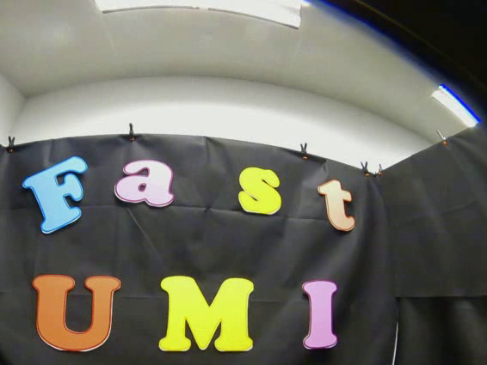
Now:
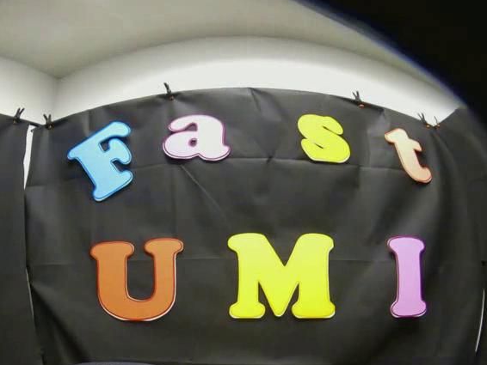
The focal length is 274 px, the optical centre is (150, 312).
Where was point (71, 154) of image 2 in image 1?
[27, 182]
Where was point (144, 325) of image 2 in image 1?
[80, 355]
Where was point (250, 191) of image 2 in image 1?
[186, 237]
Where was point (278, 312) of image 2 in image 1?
[202, 345]
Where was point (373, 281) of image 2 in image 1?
[288, 319]
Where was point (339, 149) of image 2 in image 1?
[271, 201]
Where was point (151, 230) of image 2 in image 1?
[93, 267]
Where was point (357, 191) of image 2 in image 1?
[281, 241]
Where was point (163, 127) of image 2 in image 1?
[118, 168]
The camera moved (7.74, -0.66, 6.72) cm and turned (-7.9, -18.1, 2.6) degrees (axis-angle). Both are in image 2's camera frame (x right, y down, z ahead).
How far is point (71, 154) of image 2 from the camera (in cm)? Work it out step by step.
In image 1: (27, 182)
Lens distortion: too large to triangulate
Estimated depth ≈ 90.2 cm
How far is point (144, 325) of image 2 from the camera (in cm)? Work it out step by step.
In image 1: (80, 355)
Lens distortion: too large to triangulate
Estimated depth ≈ 90.8 cm
